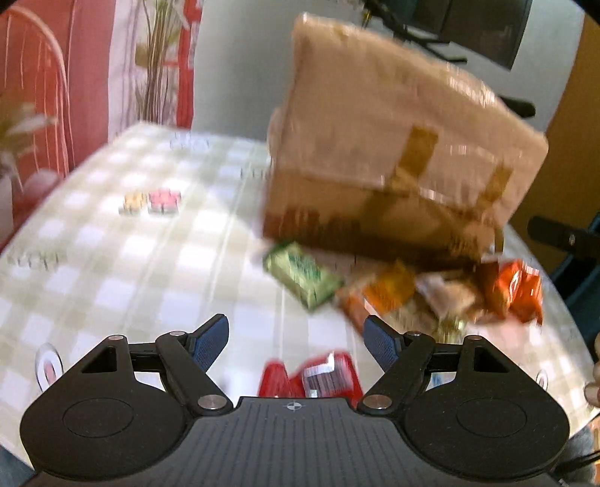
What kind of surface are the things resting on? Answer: A table with a pale checked covering
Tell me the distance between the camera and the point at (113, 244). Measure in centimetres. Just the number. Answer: 24.5
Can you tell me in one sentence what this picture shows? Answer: A black two-jawed gripper reaches over a table with a checked covering, where several small colourful packets lie in front of a brown box that looks taped and wrapped.
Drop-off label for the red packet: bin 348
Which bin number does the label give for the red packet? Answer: Bin 348
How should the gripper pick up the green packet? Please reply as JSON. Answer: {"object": "green packet", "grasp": "close the jaws gently across its narrower sides", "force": "light", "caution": "avoid crushing it or nudging the packets beside it"}
